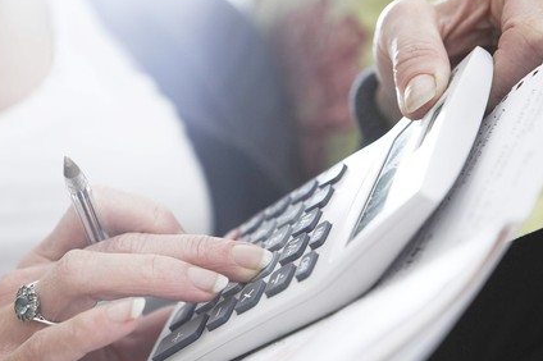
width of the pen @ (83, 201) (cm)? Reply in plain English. Side to side, the width of the pen @ (83, 201) is about 0.8 centimeters.
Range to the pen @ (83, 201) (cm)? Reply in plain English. Relative to the camera, the pen @ (83, 201) sits at a depth of 44.1 centimeters.
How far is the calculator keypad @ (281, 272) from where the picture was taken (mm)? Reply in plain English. The calculator keypad @ (281, 272) has a depth from the camera of 379 millimeters.
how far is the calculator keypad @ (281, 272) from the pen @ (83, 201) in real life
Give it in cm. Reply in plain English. The calculator keypad @ (281, 272) lies at a distance from the pen @ (83, 201) of about 9.9 centimeters.
